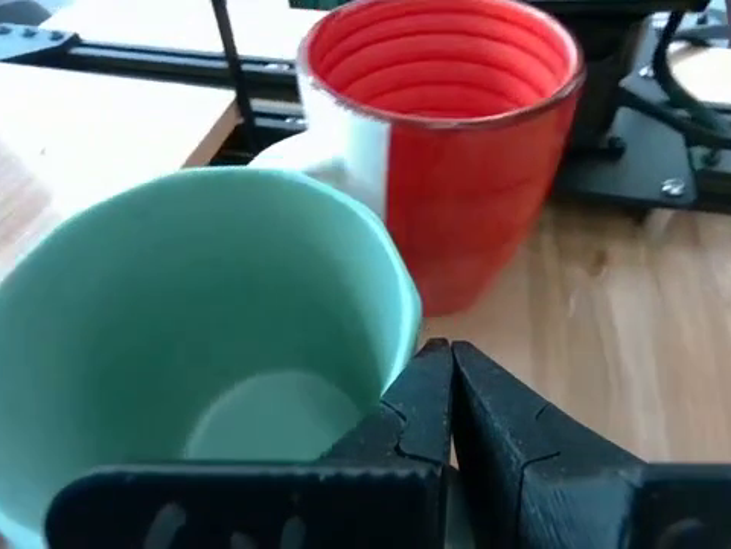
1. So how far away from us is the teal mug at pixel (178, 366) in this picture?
160 millimeters or so.
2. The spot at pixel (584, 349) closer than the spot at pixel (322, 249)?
No.
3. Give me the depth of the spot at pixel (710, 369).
Estimated at 213 millimeters.
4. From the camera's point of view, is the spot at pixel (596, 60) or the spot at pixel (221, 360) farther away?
That's the spot at pixel (596, 60).
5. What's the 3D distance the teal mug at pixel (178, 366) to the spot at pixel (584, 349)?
It comes to 174 millimeters.
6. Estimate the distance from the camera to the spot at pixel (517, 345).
Estimated at 229 millimeters.
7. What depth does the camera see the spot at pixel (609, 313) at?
Looks like 235 millimeters.
